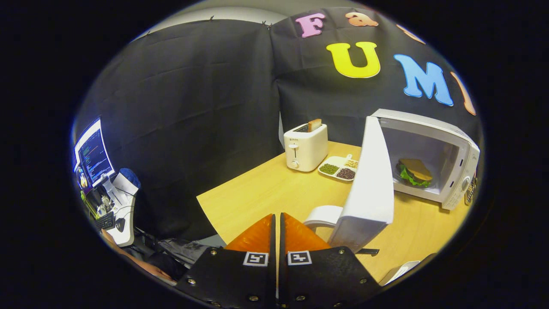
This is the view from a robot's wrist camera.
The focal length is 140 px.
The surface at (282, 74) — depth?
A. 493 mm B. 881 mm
B.
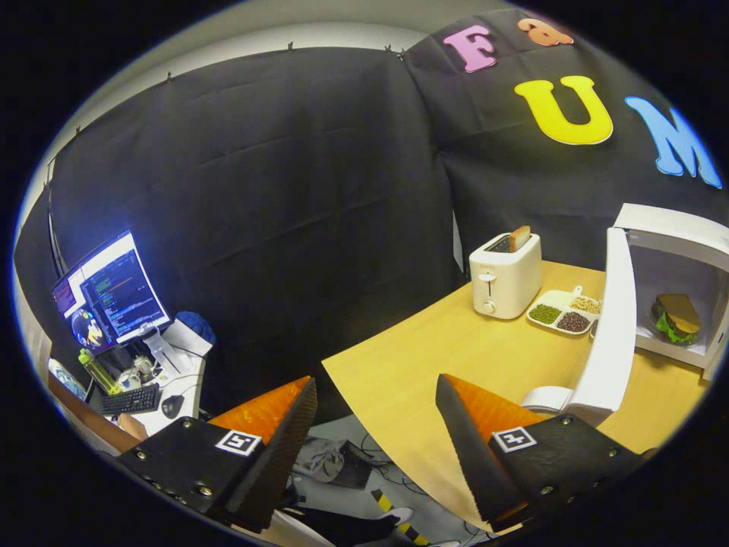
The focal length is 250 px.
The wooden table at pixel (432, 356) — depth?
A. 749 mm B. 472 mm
B.
